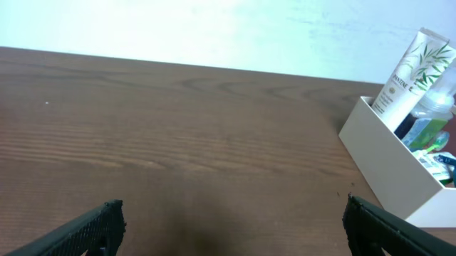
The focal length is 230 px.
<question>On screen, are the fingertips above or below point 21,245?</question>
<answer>above</answer>
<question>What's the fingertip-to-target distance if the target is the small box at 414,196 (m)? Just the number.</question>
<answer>0.302</answer>
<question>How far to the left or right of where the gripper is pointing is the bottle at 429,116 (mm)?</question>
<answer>right by 314</answer>
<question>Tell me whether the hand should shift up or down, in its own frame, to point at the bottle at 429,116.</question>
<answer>down</answer>
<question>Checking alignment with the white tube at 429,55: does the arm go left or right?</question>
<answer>right</answer>
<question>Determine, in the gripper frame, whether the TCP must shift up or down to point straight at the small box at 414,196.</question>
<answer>down</answer>
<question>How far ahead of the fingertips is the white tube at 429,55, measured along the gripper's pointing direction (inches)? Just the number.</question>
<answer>9.5</answer>
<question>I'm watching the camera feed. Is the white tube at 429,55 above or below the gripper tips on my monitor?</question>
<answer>above</answer>
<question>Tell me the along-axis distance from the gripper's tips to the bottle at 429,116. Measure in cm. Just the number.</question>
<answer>26.1</answer>
